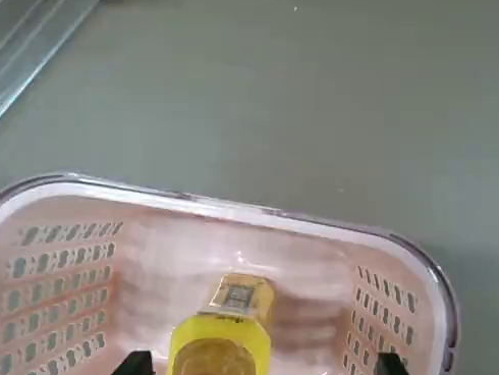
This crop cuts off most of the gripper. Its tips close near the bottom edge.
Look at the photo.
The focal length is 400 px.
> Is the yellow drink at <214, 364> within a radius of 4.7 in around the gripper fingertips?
Yes
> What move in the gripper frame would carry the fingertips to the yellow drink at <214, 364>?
Left 1.2 in / down 1.1 in / forward 2.0 in
